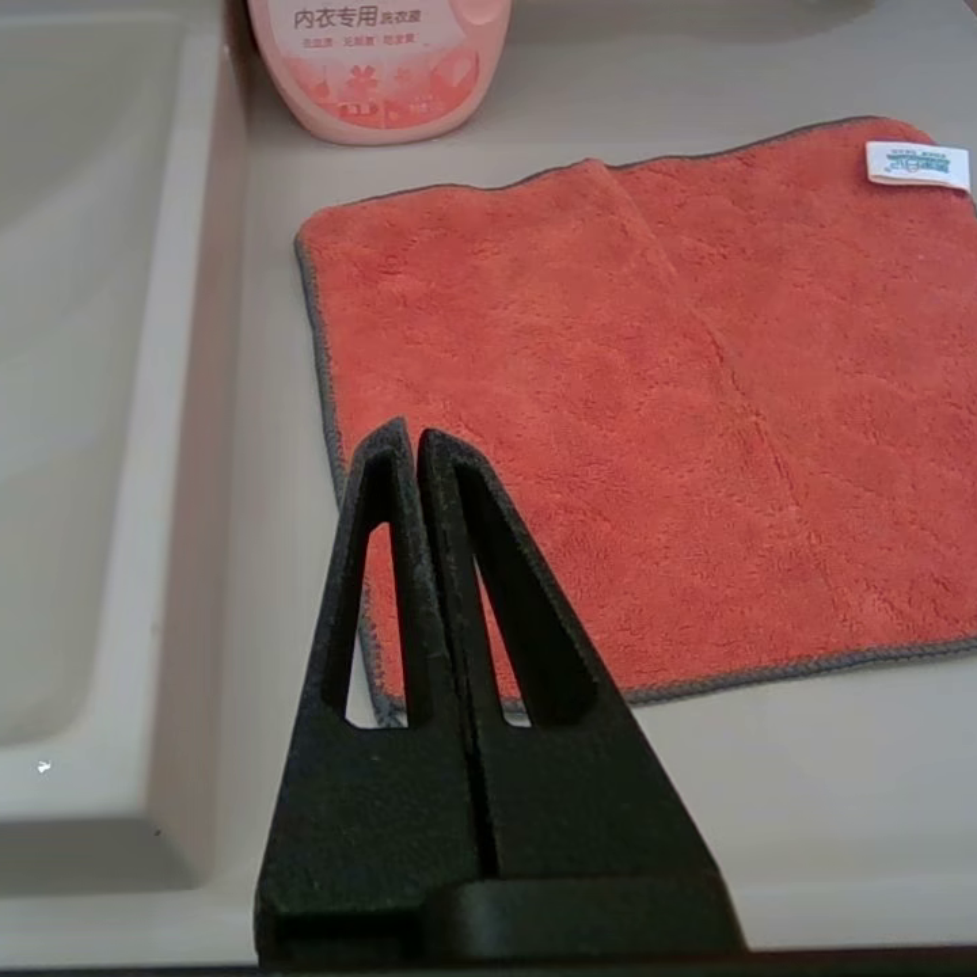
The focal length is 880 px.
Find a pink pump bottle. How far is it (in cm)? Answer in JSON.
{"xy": [373, 68], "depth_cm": 34.3}
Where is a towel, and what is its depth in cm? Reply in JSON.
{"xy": [749, 406], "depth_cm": 29.3}
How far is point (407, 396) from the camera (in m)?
0.295
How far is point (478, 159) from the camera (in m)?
0.365
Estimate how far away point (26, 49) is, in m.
0.347
